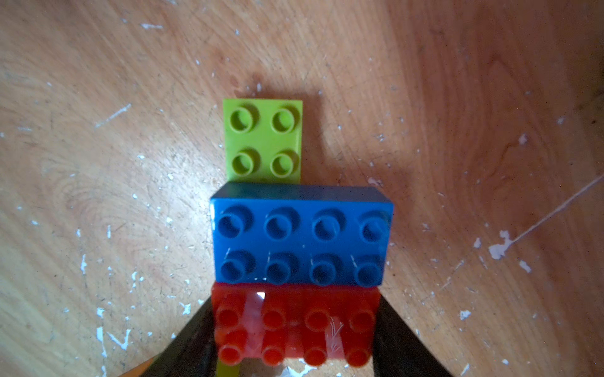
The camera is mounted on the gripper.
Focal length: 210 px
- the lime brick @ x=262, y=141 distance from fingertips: 0.069 m
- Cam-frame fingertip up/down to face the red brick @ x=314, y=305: up
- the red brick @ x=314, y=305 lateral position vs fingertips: 0.006 m right
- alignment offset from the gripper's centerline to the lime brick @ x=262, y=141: 0.014 m left and 0.065 m up
